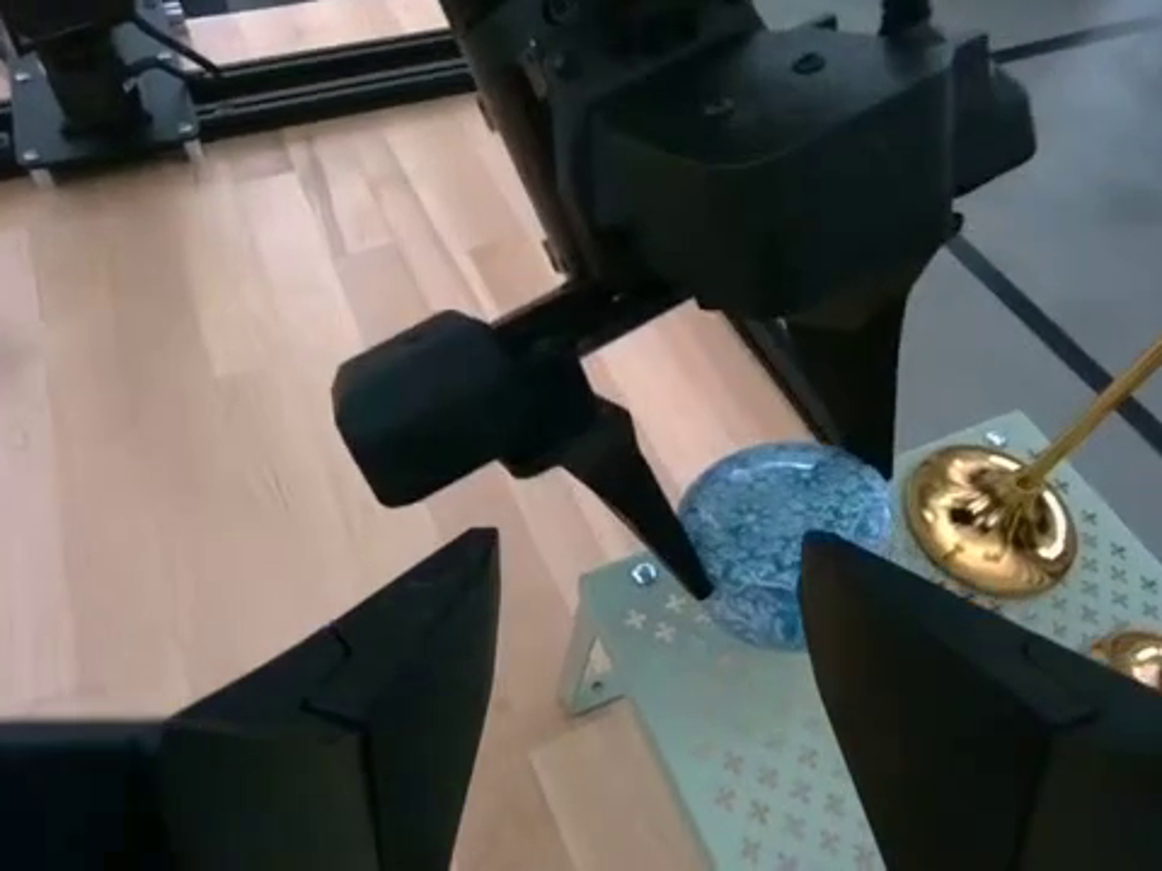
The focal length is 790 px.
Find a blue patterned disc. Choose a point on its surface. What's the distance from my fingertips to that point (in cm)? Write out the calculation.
Where the fingertips would meet: at (660, 565), depth: about 10.9 cm
Blue patterned disc: at (785, 487), depth: about 22.5 cm
Ahead = object depth - fingertip depth = 22.5 - 10.9 = 11.6 cm
Right of the fingertips: about 4.7 cm
Down from the fingertips: about -0.3 cm
Distance = sqrt(ahead^2 + right^2 + down^2) = sqrt(11.6^2 + 4.7^2 + (-0.3)^2) = 12.5 cm
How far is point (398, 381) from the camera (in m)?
0.167
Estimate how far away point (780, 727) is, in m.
0.260
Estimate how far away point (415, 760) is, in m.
0.069
